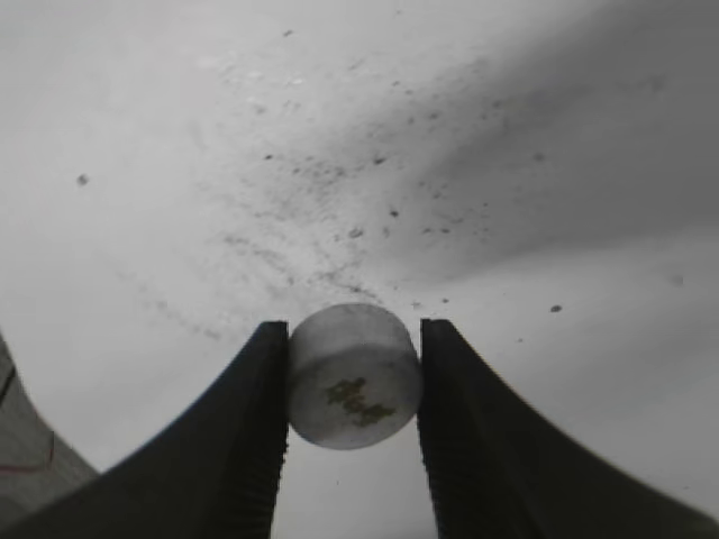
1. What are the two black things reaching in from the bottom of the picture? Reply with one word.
Fingers
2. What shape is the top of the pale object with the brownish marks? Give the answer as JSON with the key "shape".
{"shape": "round"}
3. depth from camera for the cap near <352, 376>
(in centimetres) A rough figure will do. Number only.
10
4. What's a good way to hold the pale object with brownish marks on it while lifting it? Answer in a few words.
Squeeze its sides gently
